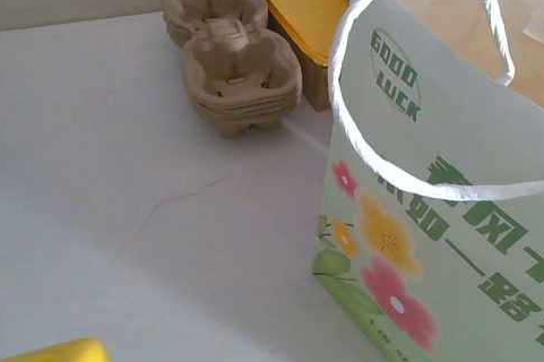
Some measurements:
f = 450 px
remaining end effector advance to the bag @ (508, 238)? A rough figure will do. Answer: 7 centimeters
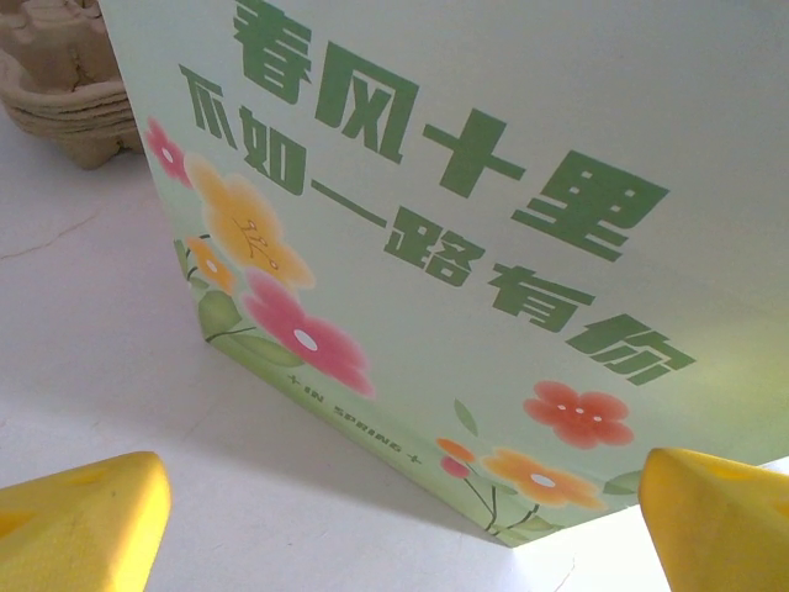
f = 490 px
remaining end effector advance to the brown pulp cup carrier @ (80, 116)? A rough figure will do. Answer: 24 centimeters
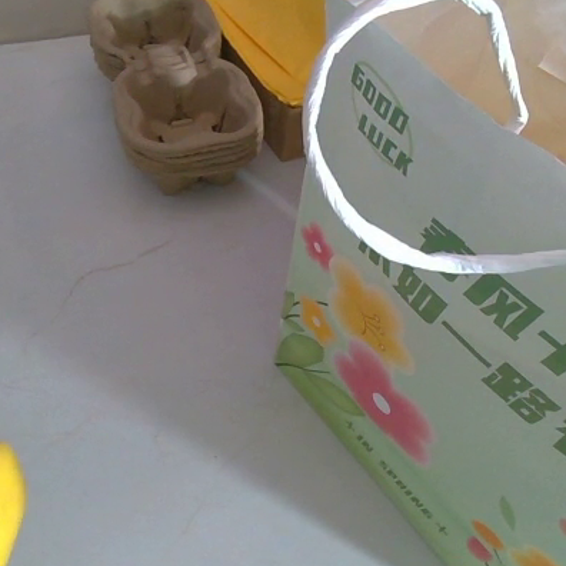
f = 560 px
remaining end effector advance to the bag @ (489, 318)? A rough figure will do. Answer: 8 centimeters
